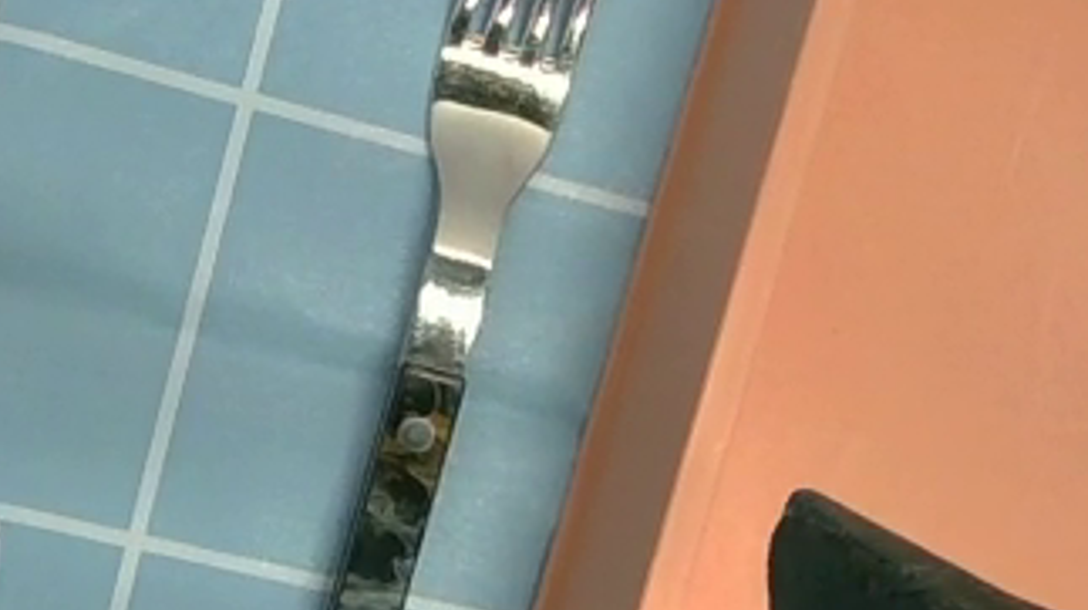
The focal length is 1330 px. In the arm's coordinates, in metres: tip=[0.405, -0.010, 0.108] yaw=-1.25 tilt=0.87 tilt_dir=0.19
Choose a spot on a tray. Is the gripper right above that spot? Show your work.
Tray: at (1066, 247)
Going straight down, the gripper lands at: (301, 450)
Error right in the image ≈ 0.139 m
Error up in the image ≈ 0.038 m
Image right, in the arm's axes = (cos(yaw), sin(yaw)) = (cos(-1.25), sin(-1.25)) = (0.315, -0.949)
Image up, in the arm's axes = (-sin(yaw), cos(yaw)) = (0.949, 0.315)
Move = error right · image right + error up · image up = 0.139 · (0.315, -0.949) + 0.038 · (0.949, 0.315) = (0.080, -0.120) m
Goal = tip + move = (0.405, -0.010) + (0.080, -0.120) = (0.485, -0.130) m
Length of the move = √(0.080² + (-0.120)²) = 0.144 m
Lined up (within 0.02 m)? 0.144 ≥ 0.02, so no
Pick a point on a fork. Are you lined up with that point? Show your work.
Fork: at (513, 45)
Going straight down, the gripper lands at: (301, 450)
Error right in the image ≈ 0.037 m
Error up in the image ≈ 0.074 m
Image right, in the arm's axes = (cos(yaw), sin(yaw)) = (cos(-1.25), sin(-1.25)) = (0.315, -0.949)
Image up, in the arm's axes = (-sin(yaw), cos(yaw)) = (0.949, 0.315)
Move = error right · image right + error up · image up = 0.037 · (0.315, -0.949) + 0.074 · (0.949, 0.315) = (0.082, -0.012) m
Goal = tip + move = (0.405, -0.010) + (0.082, -0.012) = (0.487, -0.022) m
Length of the move = √(0.082² + (-0.012)²) = 0.083 m
Lined up (within 0.02 m)? 0.083 ≥ 0.02, so no
